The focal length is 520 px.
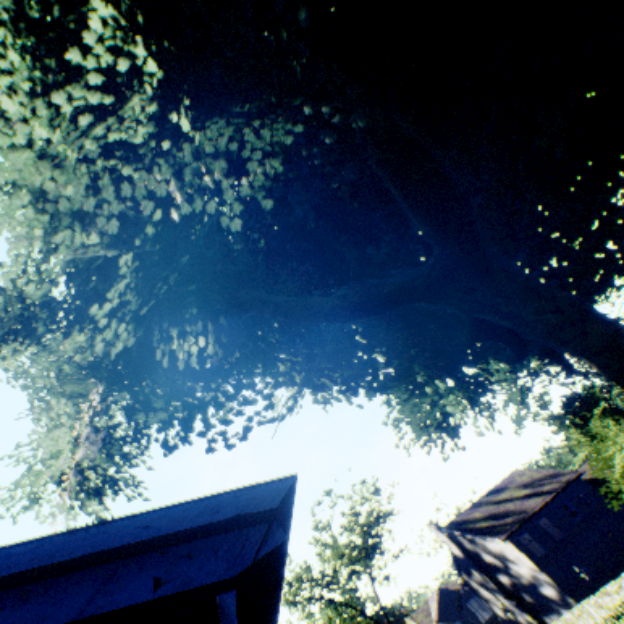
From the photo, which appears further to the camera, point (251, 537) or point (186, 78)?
point (186, 78)

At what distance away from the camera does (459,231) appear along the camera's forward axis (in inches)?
741

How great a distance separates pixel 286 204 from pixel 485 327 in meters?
11.9

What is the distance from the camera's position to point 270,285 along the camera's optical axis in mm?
24971

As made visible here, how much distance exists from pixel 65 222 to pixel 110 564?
19.2 m

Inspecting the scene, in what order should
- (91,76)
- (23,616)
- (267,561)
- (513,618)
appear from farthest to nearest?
1. (513,618)
2. (91,76)
3. (267,561)
4. (23,616)

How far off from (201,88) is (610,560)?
46.4 metres

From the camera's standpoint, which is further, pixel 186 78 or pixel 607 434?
pixel 607 434

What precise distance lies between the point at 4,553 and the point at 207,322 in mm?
17425

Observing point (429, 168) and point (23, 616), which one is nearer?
point (23, 616)

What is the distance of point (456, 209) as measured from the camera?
60.1 feet

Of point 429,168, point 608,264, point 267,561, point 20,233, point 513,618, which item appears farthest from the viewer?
point 513,618

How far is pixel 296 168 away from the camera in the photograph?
1723cm

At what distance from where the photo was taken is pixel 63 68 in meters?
12.6

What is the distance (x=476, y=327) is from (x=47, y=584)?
88.6ft

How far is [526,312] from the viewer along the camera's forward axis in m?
20.6

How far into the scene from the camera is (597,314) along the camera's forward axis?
20037mm

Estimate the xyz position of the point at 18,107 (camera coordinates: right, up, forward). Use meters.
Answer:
(-7.60, 5.24, 13.26)

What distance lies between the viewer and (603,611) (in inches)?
1127

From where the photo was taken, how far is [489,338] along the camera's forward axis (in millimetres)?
27362

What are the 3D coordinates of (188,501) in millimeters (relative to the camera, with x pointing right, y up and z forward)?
(-344, -529, 1354)

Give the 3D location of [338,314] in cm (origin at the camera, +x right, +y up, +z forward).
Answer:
(91, -18, 1986)

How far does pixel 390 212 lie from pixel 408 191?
515 cm
